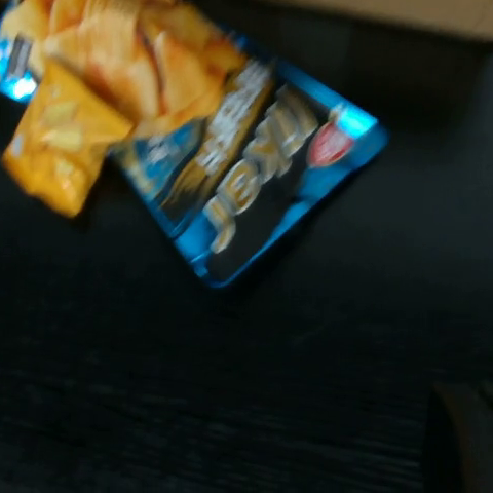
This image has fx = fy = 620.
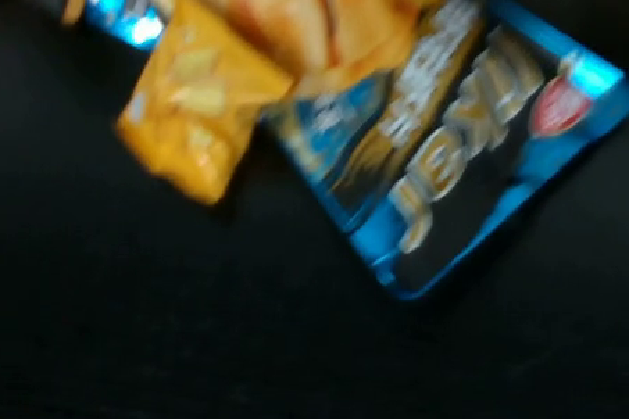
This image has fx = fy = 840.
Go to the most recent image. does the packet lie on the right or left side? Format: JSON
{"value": "left"}
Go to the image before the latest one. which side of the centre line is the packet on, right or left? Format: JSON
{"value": "left"}
